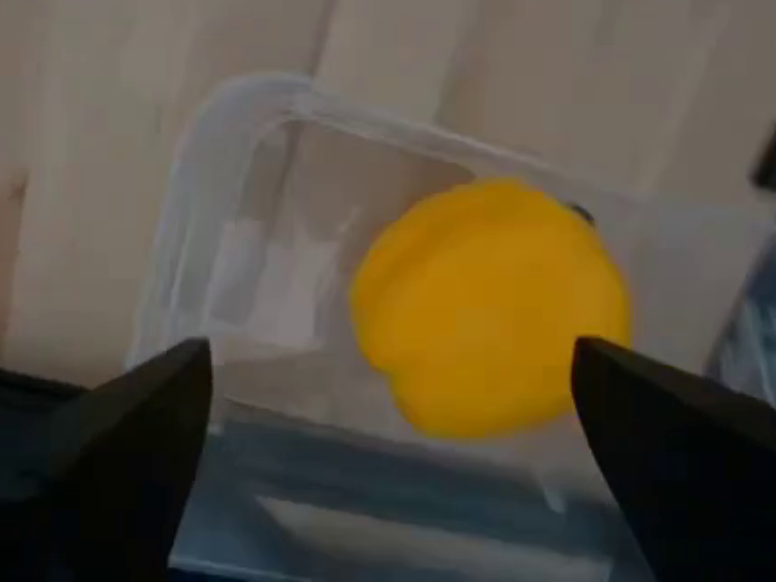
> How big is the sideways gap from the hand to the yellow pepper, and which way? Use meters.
right: 0.031
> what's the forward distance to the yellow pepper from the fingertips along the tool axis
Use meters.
0.058
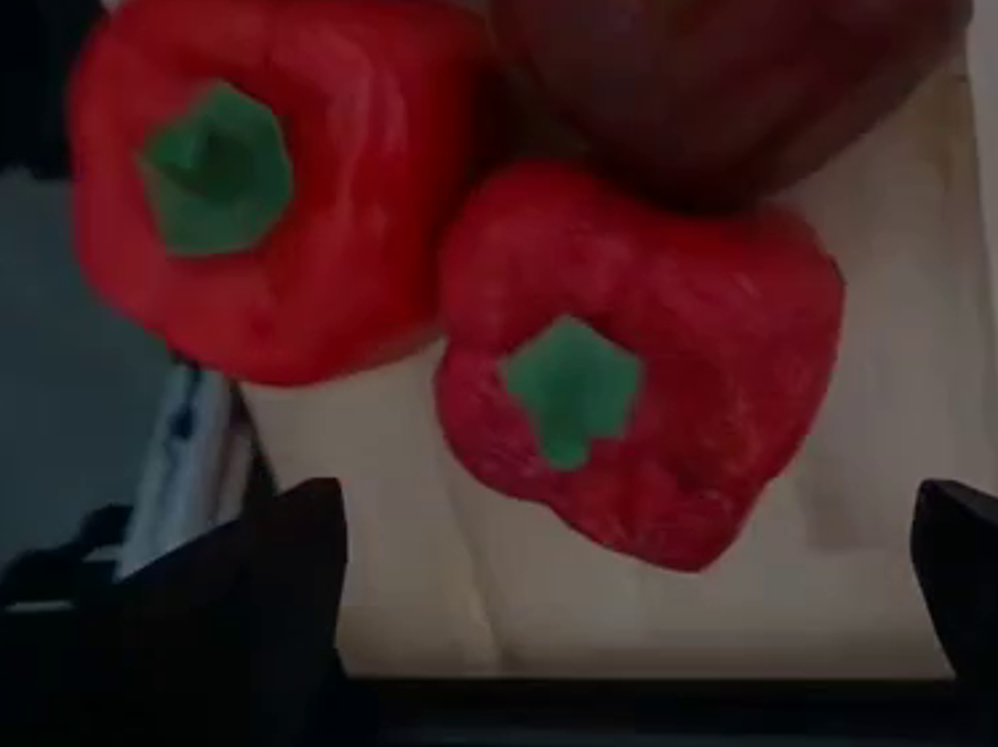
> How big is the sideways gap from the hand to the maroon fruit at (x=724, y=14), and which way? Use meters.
right: 0.010
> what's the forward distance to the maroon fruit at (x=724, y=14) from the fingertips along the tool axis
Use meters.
0.016
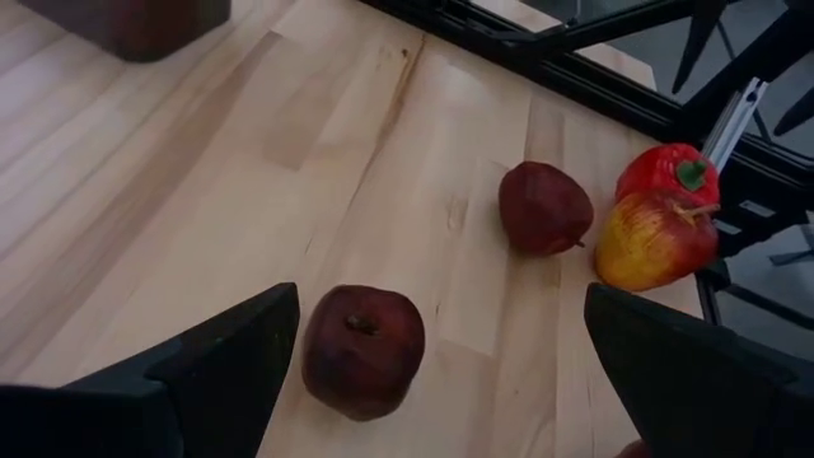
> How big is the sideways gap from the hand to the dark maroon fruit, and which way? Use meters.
left: 0.032
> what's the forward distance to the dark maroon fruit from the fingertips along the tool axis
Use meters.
0.058
